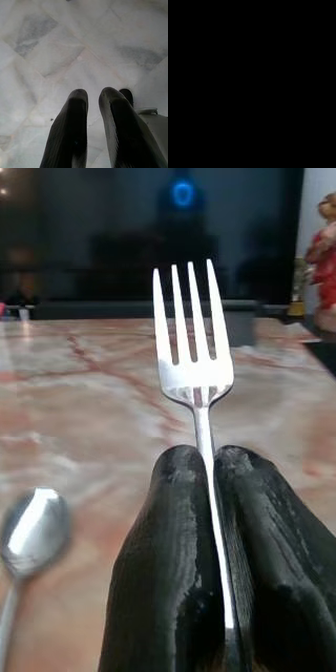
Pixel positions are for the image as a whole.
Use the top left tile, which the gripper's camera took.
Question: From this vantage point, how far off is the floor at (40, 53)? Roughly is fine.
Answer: 70 cm from the camera.

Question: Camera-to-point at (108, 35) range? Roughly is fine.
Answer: Maybe 63 cm.

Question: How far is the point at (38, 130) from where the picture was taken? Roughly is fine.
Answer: About 72 cm from the camera.

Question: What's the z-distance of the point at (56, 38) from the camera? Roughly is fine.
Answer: It's 68 cm away.

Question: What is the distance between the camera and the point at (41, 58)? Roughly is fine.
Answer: Approximately 70 cm.

